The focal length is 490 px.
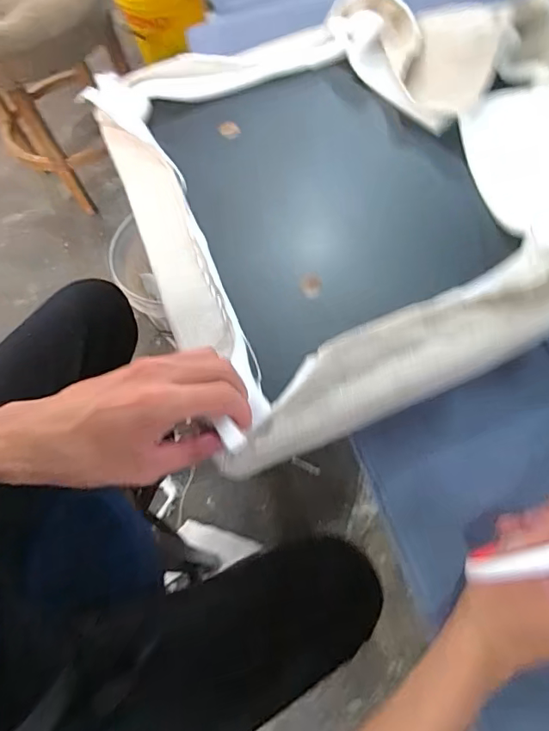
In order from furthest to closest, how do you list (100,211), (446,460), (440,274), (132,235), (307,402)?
(100,211) > (132,235) > (440,274) > (446,460) > (307,402)

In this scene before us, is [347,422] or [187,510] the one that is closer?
[347,422]

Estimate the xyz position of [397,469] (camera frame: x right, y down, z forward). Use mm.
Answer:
(101, 82, 413)

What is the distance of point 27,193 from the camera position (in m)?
1.604

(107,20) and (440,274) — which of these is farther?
(107,20)

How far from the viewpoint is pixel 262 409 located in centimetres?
37.2

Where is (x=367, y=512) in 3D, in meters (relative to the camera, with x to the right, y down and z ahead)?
(0.207, 0.311, 1.115)

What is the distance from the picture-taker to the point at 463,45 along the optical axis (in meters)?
0.432

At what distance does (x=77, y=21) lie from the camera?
1071mm

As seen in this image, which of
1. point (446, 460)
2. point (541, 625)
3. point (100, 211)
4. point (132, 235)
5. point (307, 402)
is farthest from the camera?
point (100, 211)

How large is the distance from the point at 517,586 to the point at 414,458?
0.387 ft

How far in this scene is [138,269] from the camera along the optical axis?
1147mm

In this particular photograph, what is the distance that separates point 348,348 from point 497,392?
5.74 inches

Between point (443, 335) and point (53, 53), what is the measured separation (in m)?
1.173

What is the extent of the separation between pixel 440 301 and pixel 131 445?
0.250m

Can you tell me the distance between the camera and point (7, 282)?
4.872ft

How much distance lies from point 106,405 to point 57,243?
1418 millimetres

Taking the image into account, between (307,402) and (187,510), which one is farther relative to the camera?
(187,510)

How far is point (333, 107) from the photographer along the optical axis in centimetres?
49.3

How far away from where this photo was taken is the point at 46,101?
1.712 metres

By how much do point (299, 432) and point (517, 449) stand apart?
0.181 meters

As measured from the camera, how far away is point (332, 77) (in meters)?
0.509

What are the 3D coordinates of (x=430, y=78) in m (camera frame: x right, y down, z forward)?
(0.154, -0.283, 0.444)
